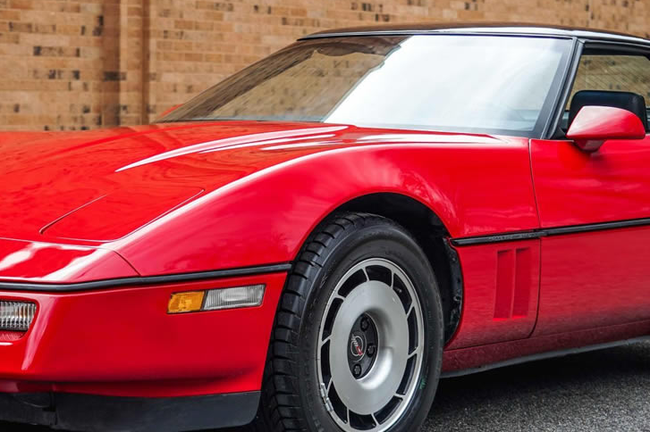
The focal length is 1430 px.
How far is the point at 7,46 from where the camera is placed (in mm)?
13319

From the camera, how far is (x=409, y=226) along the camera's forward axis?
4.11 m

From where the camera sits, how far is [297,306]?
358 centimetres

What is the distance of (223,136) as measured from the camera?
4175mm

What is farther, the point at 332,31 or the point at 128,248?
the point at 332,31

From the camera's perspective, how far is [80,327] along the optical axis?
3.25m

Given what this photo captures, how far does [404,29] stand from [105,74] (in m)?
9.40

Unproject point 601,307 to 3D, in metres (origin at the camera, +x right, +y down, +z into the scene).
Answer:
(0.89, 0.30, 4.66)

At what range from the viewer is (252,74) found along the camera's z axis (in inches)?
205

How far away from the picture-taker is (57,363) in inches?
128

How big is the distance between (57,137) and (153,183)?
90cm

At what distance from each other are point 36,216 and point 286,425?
82 cm

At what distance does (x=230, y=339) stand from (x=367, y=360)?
0.53 metres

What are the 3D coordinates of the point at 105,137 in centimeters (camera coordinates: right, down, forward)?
(-67, -24, 432)

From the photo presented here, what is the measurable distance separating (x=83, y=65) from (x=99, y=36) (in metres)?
0.36

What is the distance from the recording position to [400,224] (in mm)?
4040

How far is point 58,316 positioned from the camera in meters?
3.23

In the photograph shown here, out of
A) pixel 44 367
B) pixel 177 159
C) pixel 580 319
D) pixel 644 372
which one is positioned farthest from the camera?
pixel 644 372

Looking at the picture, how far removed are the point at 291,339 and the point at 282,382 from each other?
0.11 m

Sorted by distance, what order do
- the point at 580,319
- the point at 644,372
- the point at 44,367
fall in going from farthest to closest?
the point at 644,372, the point at 580,319, the point at 44,367

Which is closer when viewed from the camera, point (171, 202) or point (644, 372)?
point (171, 202)

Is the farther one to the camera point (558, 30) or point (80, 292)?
point (558, 30)

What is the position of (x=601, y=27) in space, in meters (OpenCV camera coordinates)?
(3.77, -2.58, 19.62)
